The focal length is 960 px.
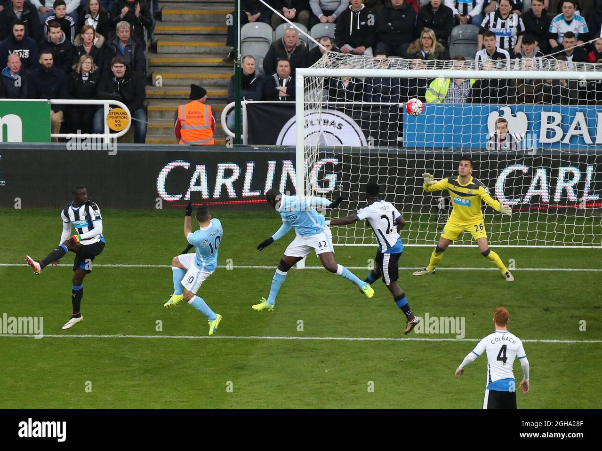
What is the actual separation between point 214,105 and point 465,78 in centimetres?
720

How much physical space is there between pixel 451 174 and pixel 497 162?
0.97 m

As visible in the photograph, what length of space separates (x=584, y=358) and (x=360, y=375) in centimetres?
304

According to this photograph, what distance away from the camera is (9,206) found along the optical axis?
2014 cm

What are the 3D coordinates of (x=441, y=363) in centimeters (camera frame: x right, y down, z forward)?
(182, 179, 1242)

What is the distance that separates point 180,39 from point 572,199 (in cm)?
1070

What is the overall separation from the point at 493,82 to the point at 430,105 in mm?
1770

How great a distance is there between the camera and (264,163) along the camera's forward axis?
1984 cm

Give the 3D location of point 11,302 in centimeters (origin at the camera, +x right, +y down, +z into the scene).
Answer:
(-441, 118, 1463)

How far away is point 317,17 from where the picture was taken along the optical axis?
898 inches

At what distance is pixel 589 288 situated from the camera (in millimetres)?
15486

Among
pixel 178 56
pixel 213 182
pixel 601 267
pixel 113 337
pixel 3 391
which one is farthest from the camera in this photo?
pixel 178 56

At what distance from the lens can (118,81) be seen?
69.7 ft

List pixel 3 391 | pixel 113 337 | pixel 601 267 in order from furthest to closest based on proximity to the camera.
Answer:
pixel 601 267
pixel 113 337
pixel 3 391

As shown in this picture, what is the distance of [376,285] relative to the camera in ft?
52.5

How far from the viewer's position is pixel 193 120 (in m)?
20.5

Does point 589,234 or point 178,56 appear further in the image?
point 178,56

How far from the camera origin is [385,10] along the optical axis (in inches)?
854

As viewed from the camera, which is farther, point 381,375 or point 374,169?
point 374,169

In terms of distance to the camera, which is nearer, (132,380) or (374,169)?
(132,380)

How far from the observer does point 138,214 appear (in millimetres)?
19843

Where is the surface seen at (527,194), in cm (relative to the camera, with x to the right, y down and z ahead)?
(461, -62, 1950)

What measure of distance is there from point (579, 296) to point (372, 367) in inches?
179
